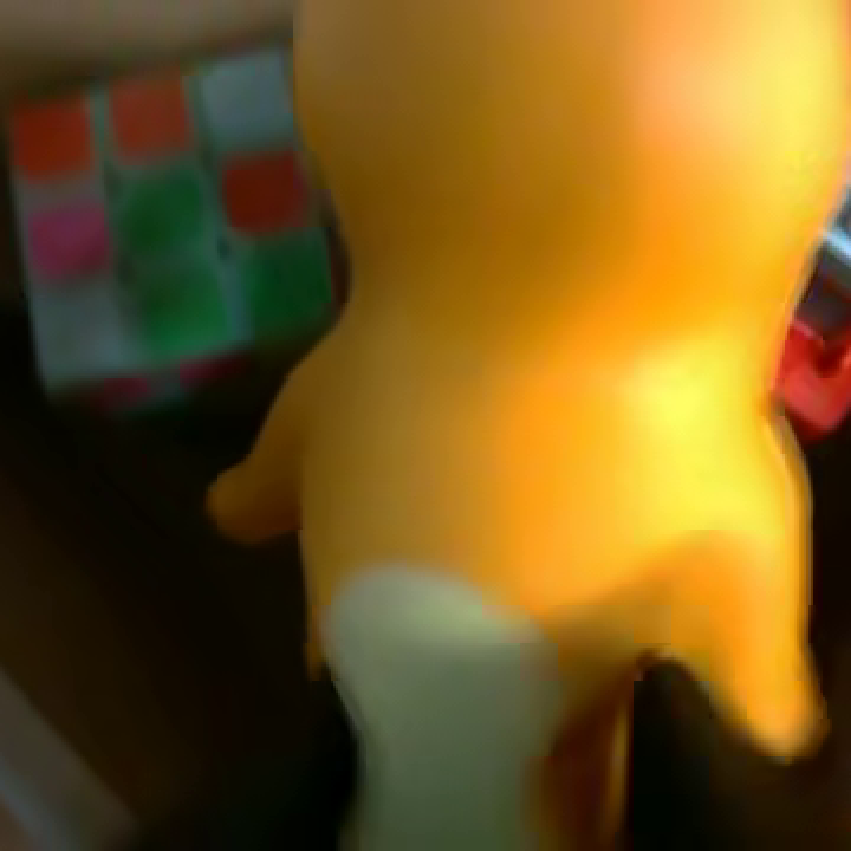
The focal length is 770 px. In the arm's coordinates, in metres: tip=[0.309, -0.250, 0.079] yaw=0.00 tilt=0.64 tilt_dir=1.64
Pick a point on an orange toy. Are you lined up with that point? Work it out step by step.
Orange toy: at (525, 464)
Going straight down, the gripper lands at: (480, 699)
Offset right in the picture: about 0.005 m
Offset up in the picture: about 0.026 m
Picture right, in the arm's axes = (cos(yaw), sin(yaw)) = (cos(0.00), sin(0.00)) = (1.000, 0.000)
Picture up, in the arm's axes = (-sin(yaw), cos(yaw)) = (0.000, 1.000)
Move = offset right * picture right + offset up * picture up = 0.005 * (1.000, 0.000) + 0.026 * (0.000, 1.000) = (0.005, 0.026) m
Target = tip + move = (0.309, -0.250) + (0.005, 0.026) = (0.314, -0.224) m
Length of the move = sqrt(0.005^2 + 0.026^2) = 0.026 m
Lined up (within 0.02 m)? 0.026 >= 0.02, so no
